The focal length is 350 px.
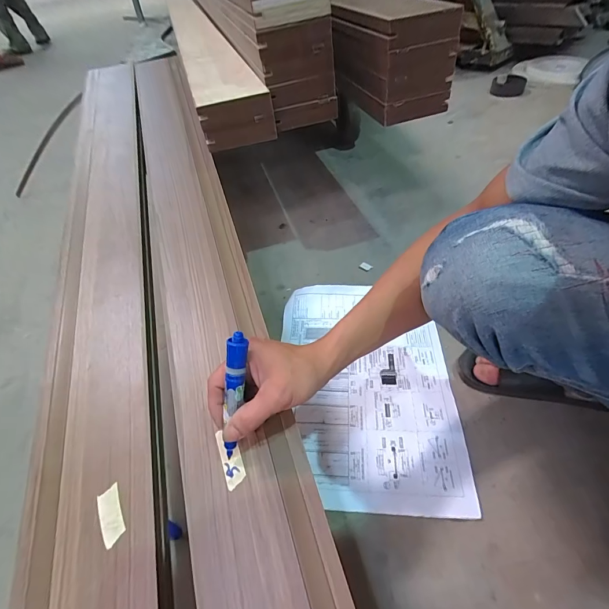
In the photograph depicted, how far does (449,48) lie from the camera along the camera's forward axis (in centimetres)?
57.2

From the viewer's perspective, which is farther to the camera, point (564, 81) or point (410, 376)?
point (564, 81)

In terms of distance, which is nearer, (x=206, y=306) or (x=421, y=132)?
(x=206, y=306)

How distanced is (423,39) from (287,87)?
23.1 cm

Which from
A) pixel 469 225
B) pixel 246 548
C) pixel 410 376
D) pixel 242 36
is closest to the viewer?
pixel 469 225

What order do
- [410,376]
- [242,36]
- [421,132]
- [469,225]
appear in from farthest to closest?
[421,132] > [242,36] > [410,376] > [469,225]

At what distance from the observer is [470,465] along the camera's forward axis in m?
0.495

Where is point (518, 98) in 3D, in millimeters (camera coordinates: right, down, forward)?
(853, -821, 1383)

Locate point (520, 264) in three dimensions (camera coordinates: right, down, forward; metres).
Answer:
(0.150, -0.028, 0.240)

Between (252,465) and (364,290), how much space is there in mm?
462

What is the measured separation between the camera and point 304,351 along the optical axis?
0.353 m

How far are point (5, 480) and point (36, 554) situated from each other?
33.0 centimetres

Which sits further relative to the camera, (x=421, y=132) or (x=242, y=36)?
(x=421, y=132)

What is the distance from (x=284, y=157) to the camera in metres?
1.200

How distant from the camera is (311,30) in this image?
1.877 feet

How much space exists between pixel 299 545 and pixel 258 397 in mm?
137

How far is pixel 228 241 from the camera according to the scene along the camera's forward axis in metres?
0.554

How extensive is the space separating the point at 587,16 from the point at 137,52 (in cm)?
184.7

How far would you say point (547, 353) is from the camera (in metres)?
0.268

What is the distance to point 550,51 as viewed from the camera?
153.3 centimetres

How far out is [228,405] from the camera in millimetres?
328

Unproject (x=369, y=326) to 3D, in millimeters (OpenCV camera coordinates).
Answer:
(69, 24, 373)

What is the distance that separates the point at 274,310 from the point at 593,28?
212.0cm
